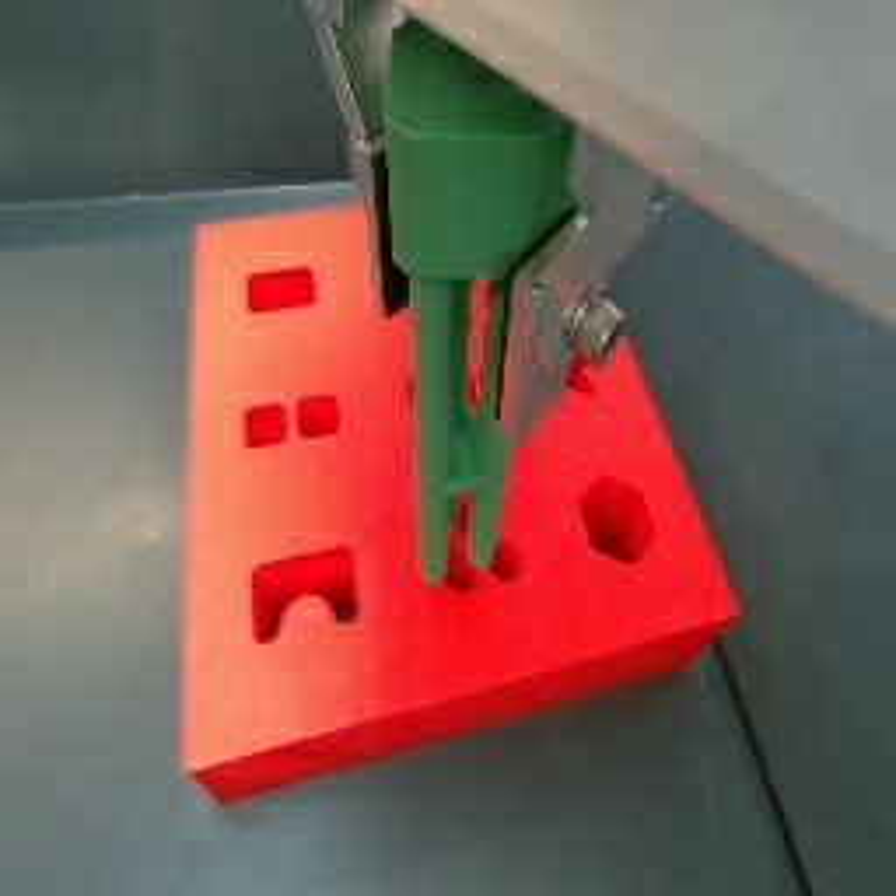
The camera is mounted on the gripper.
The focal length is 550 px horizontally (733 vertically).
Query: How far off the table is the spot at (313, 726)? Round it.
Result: 5 centimeters
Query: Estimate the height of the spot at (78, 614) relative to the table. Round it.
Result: 0 centimeters
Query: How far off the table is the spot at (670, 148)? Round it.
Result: 22 centimeters
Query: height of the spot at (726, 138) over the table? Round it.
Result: 23 centimeters
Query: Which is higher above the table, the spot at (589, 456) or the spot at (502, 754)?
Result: The spot at (589, 456)
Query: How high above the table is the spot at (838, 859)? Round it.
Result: 2 centimeters
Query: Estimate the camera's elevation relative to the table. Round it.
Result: 26 centimeters
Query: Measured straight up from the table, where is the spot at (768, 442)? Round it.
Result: 5 centimeters
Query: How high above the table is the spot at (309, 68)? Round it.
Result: 6 centimeters
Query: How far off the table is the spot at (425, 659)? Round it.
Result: 5 centimeters
